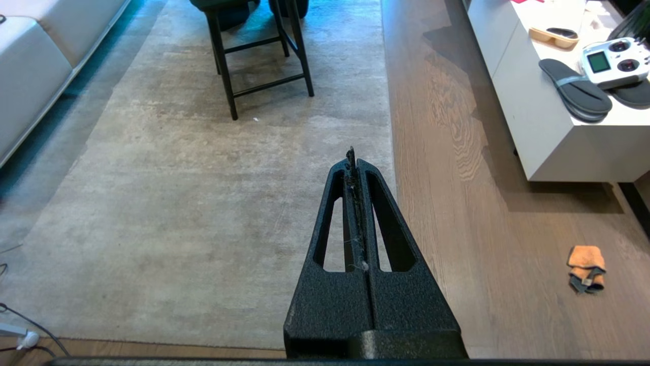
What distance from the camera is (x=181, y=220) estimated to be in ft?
4.216

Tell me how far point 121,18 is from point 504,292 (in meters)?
2.655

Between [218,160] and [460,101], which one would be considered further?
[460,101]

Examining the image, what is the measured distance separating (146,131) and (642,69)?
6.234 feet

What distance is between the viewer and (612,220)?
1223mm

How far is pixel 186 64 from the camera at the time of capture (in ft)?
6.009

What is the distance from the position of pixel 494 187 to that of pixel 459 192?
0.491 feet

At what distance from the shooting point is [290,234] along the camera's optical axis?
123.8 centimetres

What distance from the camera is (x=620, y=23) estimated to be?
1.117m

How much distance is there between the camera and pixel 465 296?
1089 mm

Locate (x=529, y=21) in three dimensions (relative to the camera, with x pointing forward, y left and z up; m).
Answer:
(1.211, -0.767, 0.634)

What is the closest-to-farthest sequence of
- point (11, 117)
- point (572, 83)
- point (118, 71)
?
point (572, 83), point (11, 117), point (118, 71)

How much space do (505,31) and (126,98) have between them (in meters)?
1.847

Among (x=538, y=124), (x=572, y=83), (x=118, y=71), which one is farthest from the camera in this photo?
(x=118, y=71)

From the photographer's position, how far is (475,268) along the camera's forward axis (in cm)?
114.0

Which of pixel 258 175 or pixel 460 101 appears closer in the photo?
pixel 258 175

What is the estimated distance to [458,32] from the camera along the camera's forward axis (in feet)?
6.333

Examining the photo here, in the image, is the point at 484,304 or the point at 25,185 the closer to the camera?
the point at 484,304

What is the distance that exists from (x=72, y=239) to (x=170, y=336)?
587mm

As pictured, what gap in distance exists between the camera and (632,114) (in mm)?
975

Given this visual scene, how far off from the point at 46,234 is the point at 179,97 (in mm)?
844

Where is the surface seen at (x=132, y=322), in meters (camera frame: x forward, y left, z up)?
(1.086, 0.648, -0.443)

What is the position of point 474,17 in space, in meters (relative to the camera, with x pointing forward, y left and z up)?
(1.757, -0.809, 0.937)
